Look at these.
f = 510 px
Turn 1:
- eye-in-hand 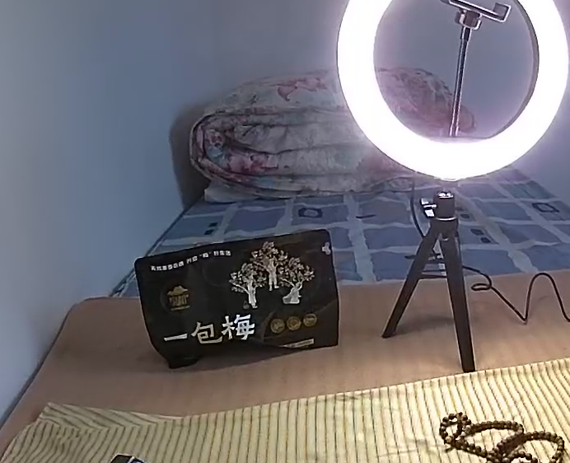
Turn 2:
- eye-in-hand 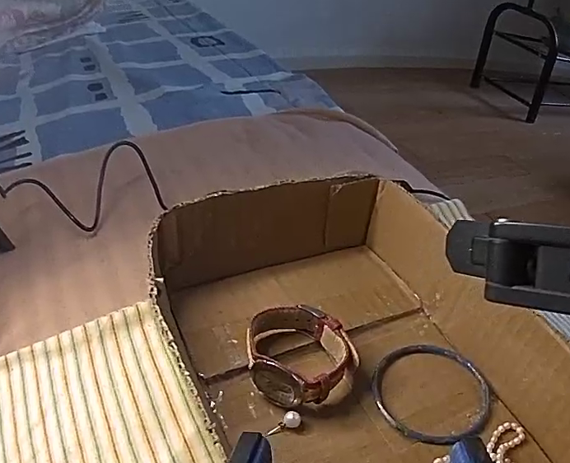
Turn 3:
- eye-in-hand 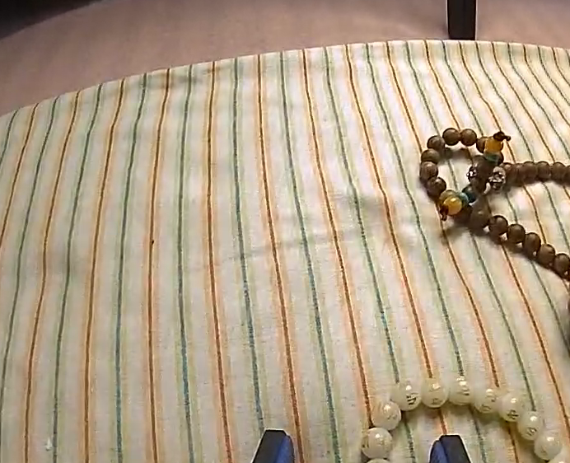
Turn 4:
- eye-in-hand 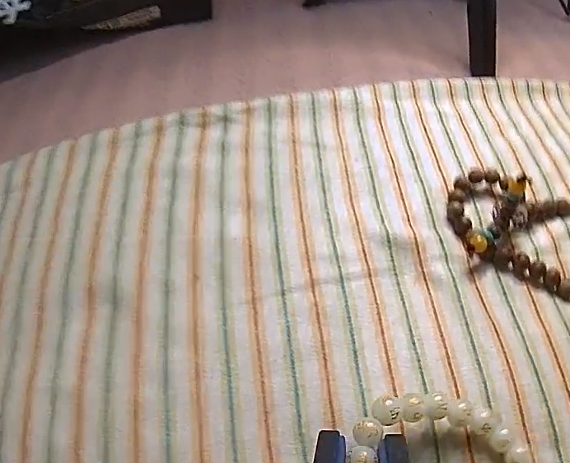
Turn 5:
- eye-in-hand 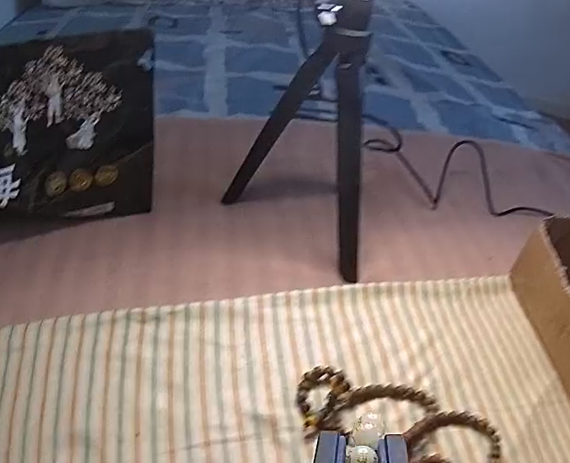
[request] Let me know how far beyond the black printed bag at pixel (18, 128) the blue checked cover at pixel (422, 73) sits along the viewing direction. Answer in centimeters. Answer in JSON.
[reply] {"answer_cm": 51.0}
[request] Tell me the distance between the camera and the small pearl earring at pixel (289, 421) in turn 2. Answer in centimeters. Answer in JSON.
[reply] {"answer_cm": 25.1}
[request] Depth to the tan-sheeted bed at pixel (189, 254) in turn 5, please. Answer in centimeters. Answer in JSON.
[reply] {"answer_cm": 36.9}
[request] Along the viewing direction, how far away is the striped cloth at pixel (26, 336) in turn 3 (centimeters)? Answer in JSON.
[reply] {"answer_cm": 13.6}
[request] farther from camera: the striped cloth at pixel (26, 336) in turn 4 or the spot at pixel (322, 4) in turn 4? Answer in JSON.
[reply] {"answer": "spot at pixel (322, 4) in turn 4"}
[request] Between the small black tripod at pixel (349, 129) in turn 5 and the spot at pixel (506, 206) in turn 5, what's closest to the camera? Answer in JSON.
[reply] {"answer": "small black tripod at pixel (349, 129) in turn 5"}
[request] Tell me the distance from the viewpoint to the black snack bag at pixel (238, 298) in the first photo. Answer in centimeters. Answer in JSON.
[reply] {"answer_cm": 58.8}
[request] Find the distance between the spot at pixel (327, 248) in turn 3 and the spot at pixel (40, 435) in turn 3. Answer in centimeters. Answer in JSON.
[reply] {"answer_cm": 9.9}
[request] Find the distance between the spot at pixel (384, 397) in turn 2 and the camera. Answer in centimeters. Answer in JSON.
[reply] {"answer_cm": 26.9}
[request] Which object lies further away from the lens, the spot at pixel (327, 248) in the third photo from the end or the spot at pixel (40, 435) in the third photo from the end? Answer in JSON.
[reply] {"answer": "spot at pixel (327, 248) in the third photo from the end"}
